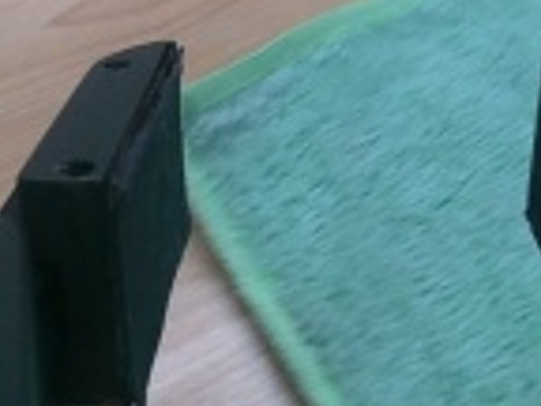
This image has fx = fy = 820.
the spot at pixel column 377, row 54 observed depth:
19.3 centimeters.
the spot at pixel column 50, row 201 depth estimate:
7.9 centimeters.
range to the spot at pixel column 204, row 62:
19.2 centimeters.
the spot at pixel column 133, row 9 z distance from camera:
19.7 centimeters.
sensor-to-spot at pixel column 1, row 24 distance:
19.2 centimeters.
